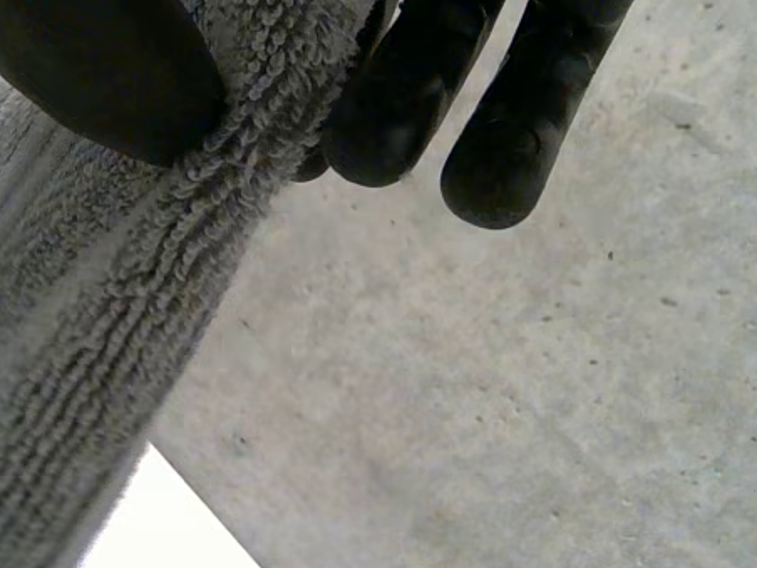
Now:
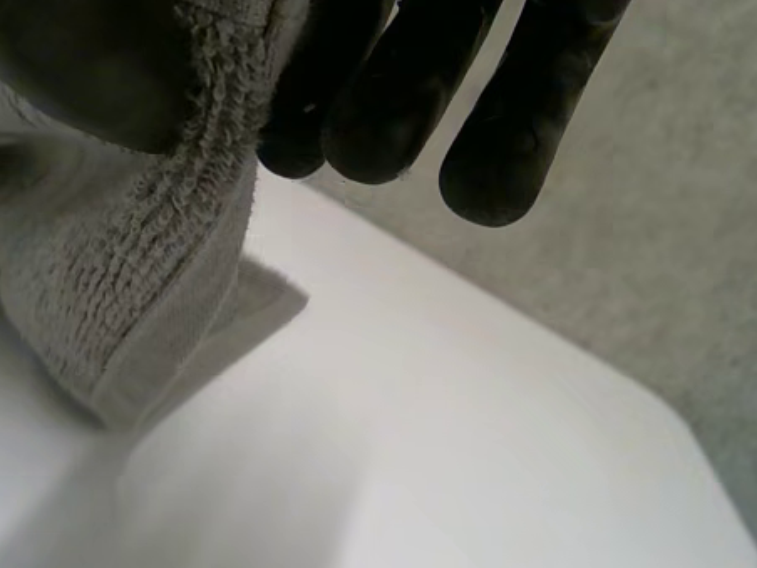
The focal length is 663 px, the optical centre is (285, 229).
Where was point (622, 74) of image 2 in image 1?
[527, 492]
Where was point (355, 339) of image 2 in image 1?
out of view
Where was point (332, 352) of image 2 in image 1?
out of view
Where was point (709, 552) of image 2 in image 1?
out of view
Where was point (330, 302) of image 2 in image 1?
out of view
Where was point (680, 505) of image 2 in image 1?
out of view
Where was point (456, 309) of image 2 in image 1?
out of view
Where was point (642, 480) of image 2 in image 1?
out of view
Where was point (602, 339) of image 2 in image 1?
out of view
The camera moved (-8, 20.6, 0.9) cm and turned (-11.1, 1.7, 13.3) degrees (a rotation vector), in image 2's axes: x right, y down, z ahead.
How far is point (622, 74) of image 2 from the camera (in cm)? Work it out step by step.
Match in image 1: (527, 492)
Lens distortion: small
Corrected for the turn = (527, 492) rotated by (11.1, -1.7, -13.3) degrees = (531, 296)
Shift in y = 296 - 74 = 222 px
Pixels from centre = 296 - 229 = 67 px
Depth = (focal length × move down - pixels from centre × move ahead) / shift = (663 × 20.6 - 67 × 0.9) / 222 = (13657.8 - 60.3) / 222 = 13597.5 / 222 = 61.2 cm
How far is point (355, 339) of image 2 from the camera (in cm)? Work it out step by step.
Match in image 1: out of view, so can't triangulate
Depth ≈ 44.2 cm
